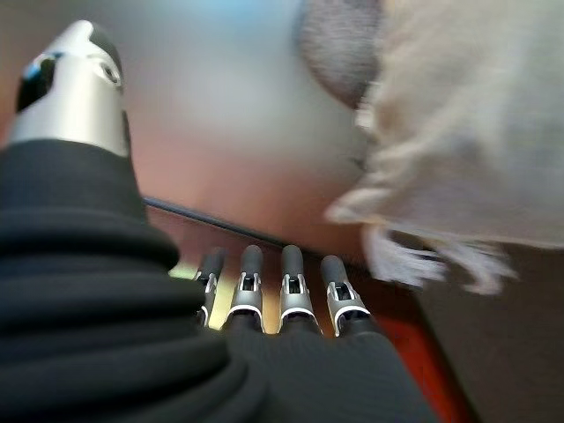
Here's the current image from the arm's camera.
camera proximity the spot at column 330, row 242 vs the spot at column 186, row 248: The spot at column 186, row 248.
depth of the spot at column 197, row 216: 919 millimeters.
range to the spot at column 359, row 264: 991 millimeters.
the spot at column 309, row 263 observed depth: 922 millimeters.
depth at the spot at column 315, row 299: 814 millimeters.
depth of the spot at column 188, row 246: 804 millimeters.
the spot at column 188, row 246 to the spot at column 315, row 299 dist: 426 millimeters.
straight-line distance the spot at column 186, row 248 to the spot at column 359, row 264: 634 millimeters.
